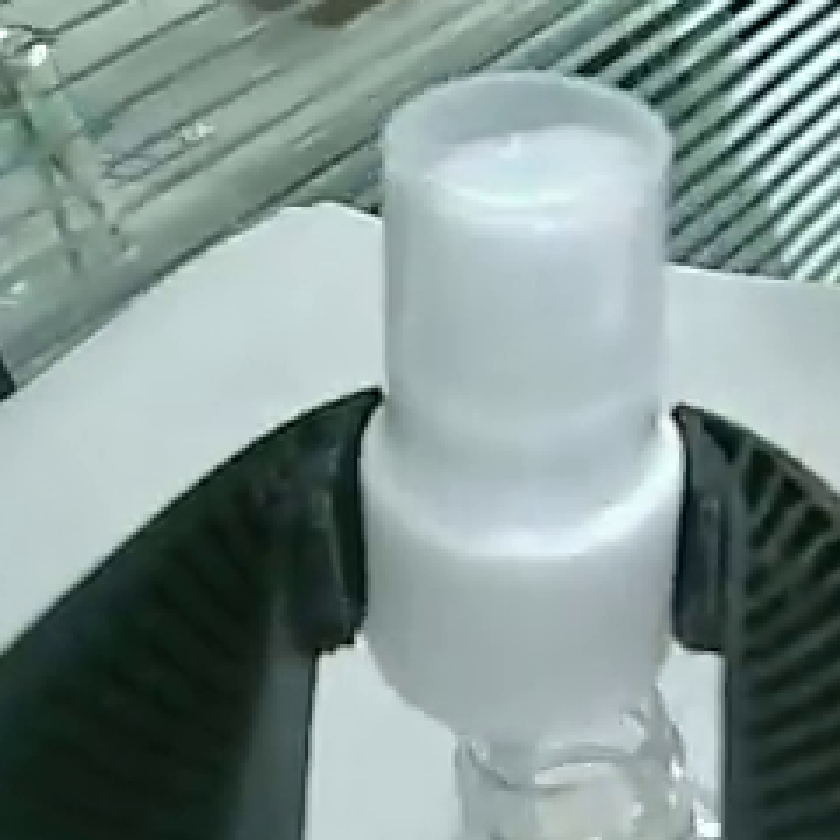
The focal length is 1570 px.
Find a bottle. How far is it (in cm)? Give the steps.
Position in the image: (523, 449)
Edge pixels: (369, 570), (674, 556)
Size in pixels = sqrt((674 - 369)^2 + (570 - 556)^2) = 305 px
True size ≈ 2.4 cm
Depth = focal length * true size / size in pixels = 1570 * 2.4 / 305 = 12.4 cm
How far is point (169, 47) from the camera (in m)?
0.81
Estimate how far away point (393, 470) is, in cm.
12.3
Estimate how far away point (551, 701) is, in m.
0.12
